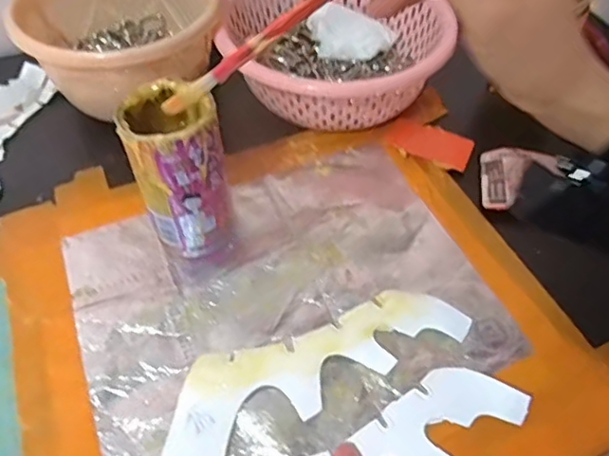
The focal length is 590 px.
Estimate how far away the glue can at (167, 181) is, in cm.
44.4
